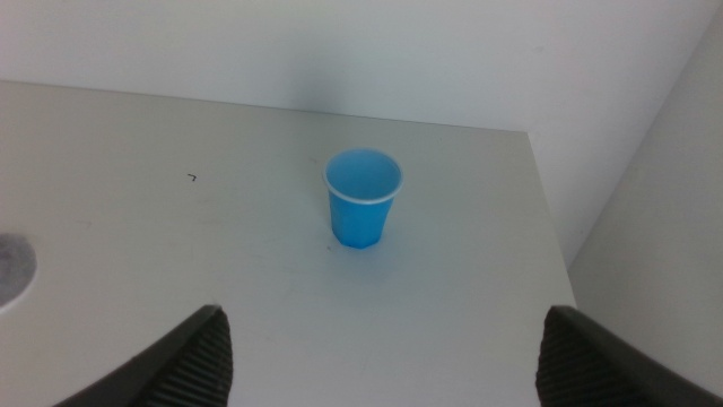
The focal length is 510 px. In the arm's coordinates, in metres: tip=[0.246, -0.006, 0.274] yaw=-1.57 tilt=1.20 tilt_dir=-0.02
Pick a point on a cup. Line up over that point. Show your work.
Cup: at (363, 173)
Going straight down, the gripper lands: below the image
Offset right in the image ~ 0.004 m
Offset up in the image ~ 0.302 m
Image right, in the arm's axes = (cos(yaw), sin(yaw)) = (cos(-1.57), sin(-1.57)) = (0.001, -1.000)
Image up, in the arm's axes = (-sin(yaw), cos(yaw)) = (1.000, 0.001)
Move = offset right * image right + offset up * image up = 0.004 * (0.001, -1.000) + 0.302 * (1.000, 0.001) = (0.302, -0.004) m
Target = tip + move = (0.246, -0.006) + (0.302, -0.004) = (0.548, -0.010) m
Length of the move = sqrt(0.302**2 + (-0.004)**2) = 0.302 m
Already lined up (within 0.02 m)? 0.302 >= 0.02, so no
